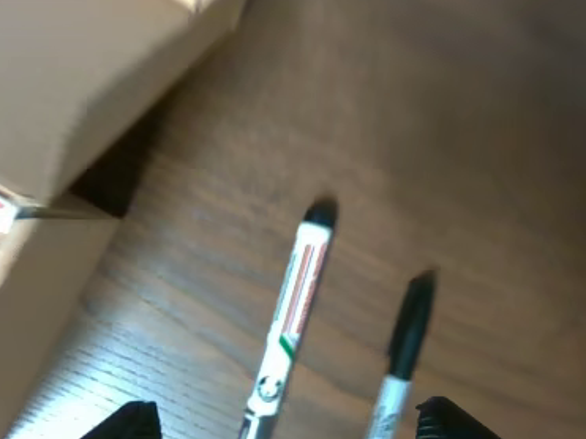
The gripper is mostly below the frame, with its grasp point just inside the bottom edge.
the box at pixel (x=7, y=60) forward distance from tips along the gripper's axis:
0.12 meters
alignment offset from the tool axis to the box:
Left by 0.10 meters, up by 0.06 meters
